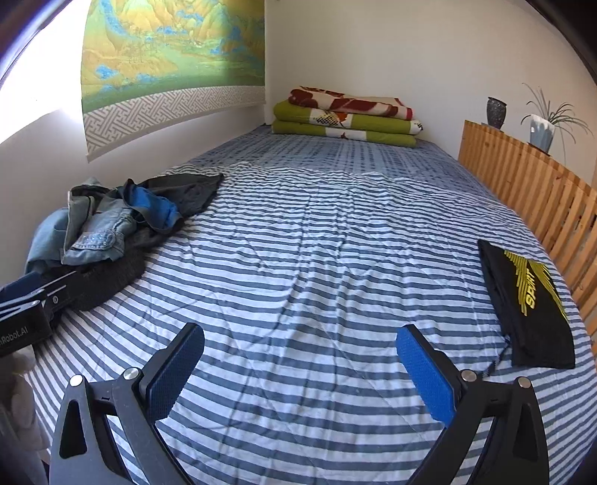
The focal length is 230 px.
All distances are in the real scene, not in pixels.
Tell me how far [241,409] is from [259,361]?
0.062m

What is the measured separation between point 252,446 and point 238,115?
61.88 inches

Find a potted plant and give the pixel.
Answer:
(541, 123)

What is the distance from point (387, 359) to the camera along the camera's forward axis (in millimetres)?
237

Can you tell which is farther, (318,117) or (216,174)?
(318,117)

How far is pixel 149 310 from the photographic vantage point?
0.291 meters

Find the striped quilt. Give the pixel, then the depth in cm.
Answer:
[317, 243], 40.4 cm

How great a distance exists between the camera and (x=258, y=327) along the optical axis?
27.7 centimetres

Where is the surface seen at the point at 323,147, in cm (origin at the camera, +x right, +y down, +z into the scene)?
(11.5, -53.4, 100.8)

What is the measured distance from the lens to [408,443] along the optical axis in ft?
0.514

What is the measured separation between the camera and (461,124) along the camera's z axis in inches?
47.83

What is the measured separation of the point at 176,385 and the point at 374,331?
0.245 m

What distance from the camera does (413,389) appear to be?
203mm

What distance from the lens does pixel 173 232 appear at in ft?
1.463

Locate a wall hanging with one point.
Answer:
[172,49]

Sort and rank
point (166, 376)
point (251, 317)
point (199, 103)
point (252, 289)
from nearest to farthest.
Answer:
1. point (166, 376)
2. point (251, 317)
3. point (252, 289)
4. point (199, 103)

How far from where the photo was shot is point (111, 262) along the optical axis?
1.013ft

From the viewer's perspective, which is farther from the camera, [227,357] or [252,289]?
[252,289]

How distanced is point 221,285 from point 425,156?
1196 mm

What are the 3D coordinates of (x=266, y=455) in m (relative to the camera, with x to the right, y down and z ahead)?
(-0.032, 0.188, 0.159)

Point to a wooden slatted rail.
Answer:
(522, 187)
